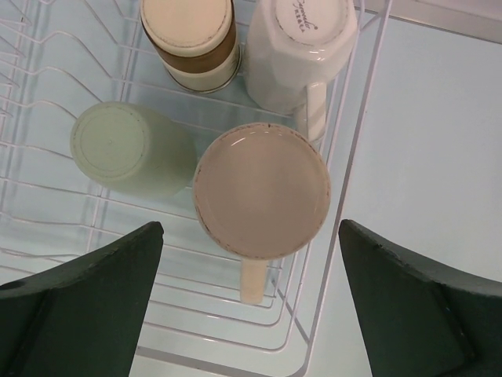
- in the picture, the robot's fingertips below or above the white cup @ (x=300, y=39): below
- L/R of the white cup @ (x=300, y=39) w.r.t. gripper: right
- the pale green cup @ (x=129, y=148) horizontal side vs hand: left
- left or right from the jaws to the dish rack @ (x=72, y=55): left
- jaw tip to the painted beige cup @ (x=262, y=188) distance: 2.5 cm
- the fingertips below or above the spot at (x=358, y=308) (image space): above
